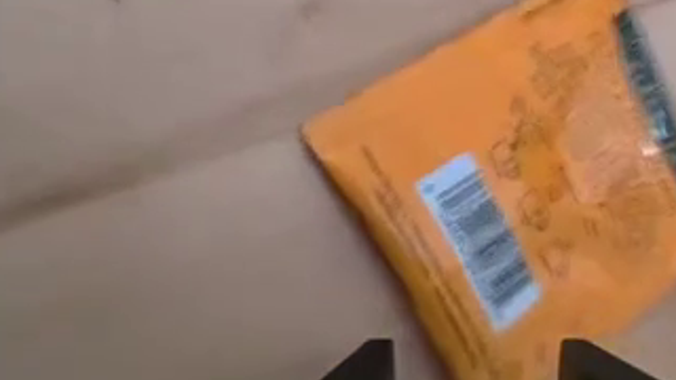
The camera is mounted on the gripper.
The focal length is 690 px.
**If a camera held a short fixed distance away must tile images to capture a whole object, which of the barcode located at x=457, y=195 or the large orange sachet located at x=508, y=161 would need more tiles?**
the large orange sachet

**With x increasing rightward, is the step dx from the image centre to the large orange sachet located at x=508, y=161 positive?**
yes

**To fill a windowsill from end to end, which would you need a smaller number of, the barcode or the large orange sachet located at x=508, y=161?**
the large orange sachet

**For a grab at the centre of this view, which way would the grab be too far relative to the barcode, right or left?**
left

